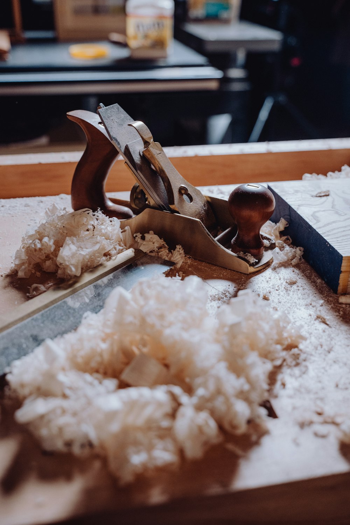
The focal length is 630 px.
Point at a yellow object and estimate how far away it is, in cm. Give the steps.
Position in the image: (88, 51)
Opposite edges: (69, 50), (108, 51)
Size in the image = √((108 - 69)² + (51 - 50)²) = 39 px
Physical size ≈ 7.6 cm
Depth = focal length · physical size / size in the image = 630 · 7.6 / 39 = 122.8 cm
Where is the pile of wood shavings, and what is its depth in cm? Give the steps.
Position in the image: (147, 408)
Opposite edges: (15, 416), (298, 334)
Size in the image = √((298 - 15)² + (416 - 334)²) = 295 px
Physical size ≈ 22.0 cm
Depth = focal length · physical size / size in the image = 630 · 22.0 / 295 = 47.0 cm
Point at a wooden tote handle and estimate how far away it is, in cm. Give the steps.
Position in the image: (94, 168)
Opposite edges: (85, 111), (106, 215)
Size in the image = √((106 - 85)² + (215 - 111)²) = 106 px
Physical size ≈ 11.1 cm
Depth = focal length · physical size / size in the image = 630 · 11.1 / 106 = 66.0 cm
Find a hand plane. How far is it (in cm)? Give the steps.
Position in the image: (168, 195)
Opposite edges: (67, 115), (272, 258)
Size in the image = √((272 - 67)² + (258 - 115)²) = 250 px
Physical size ≈ 24.8 cm
Depth = focal length · physical size / size in the image = 630 · 24.8 / 250 = 62.5 cm
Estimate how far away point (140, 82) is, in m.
1.088
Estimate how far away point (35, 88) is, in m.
1.049
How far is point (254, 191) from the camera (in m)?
0.595
